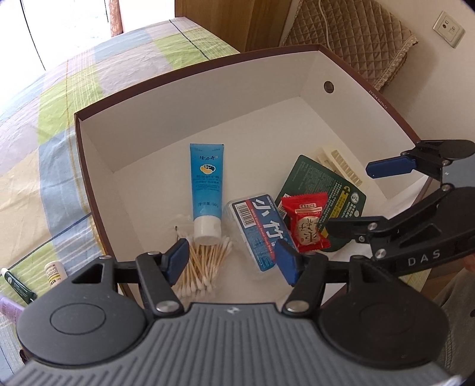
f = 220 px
1. Which way does the blue tube slide in the picture if it's pulled toward the red snack packet at (304, 209), right or left? Answer in JSON.
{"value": "right"}
2. If the blue tube drifted to the left in the image and the red snack packet at (304, 209) didn't move, would the two get closer horizontally? Answer in JSON.
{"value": "no"}
